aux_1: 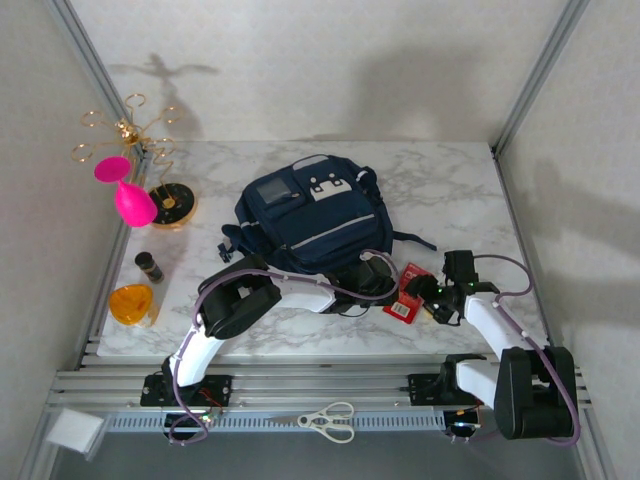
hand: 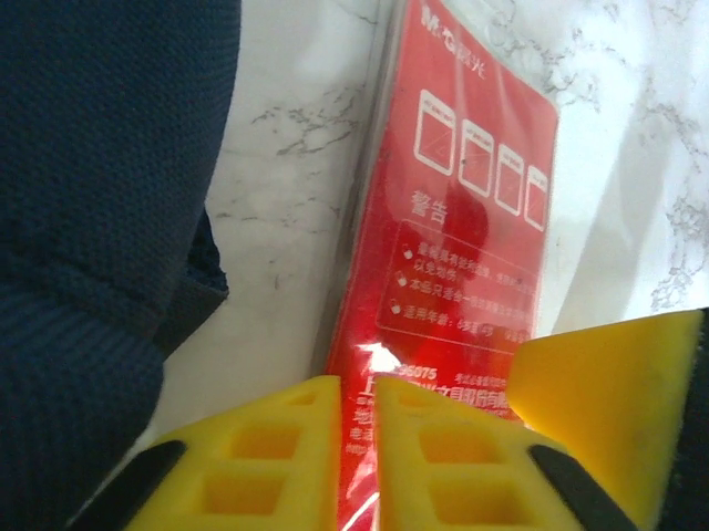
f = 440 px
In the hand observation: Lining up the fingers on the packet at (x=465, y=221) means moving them 0.029 meters right and 0.024 meters up.
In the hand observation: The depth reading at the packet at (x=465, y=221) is 0.118 meters.
